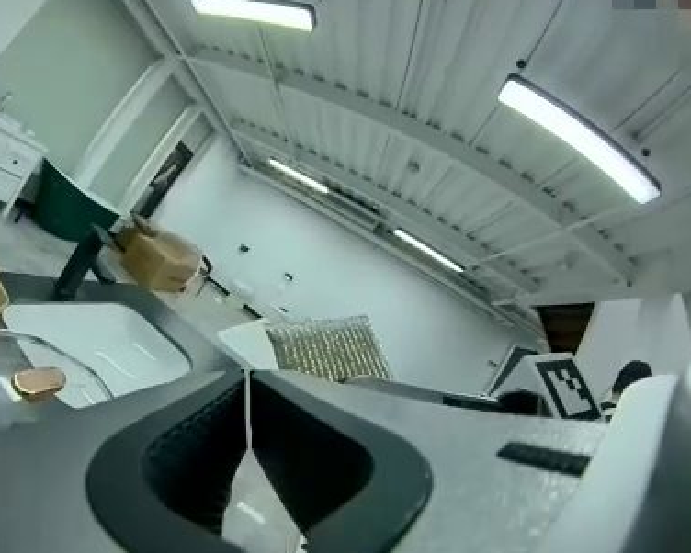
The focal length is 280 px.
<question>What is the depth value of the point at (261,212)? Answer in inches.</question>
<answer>186.7</answer>
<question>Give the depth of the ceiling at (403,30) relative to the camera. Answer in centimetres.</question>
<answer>155.5</answer>
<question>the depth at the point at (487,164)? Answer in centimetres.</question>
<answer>243.1</answer>
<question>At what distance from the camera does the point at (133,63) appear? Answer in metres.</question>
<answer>2.023</answer>
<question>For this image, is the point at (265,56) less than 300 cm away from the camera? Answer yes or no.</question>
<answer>yes</answer>
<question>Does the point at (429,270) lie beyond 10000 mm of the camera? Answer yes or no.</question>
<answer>no</answer>
